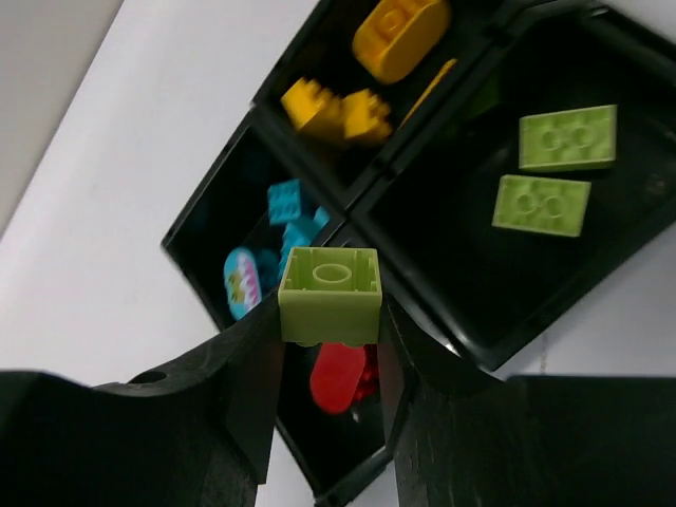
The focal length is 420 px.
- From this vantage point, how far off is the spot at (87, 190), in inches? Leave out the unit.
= 21.9
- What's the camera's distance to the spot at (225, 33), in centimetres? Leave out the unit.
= 42.9
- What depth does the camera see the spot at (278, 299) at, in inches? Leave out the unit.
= 5.3
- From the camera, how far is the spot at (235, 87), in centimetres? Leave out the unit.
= 41.9
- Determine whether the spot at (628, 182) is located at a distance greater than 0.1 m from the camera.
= yes
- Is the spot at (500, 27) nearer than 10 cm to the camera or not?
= no
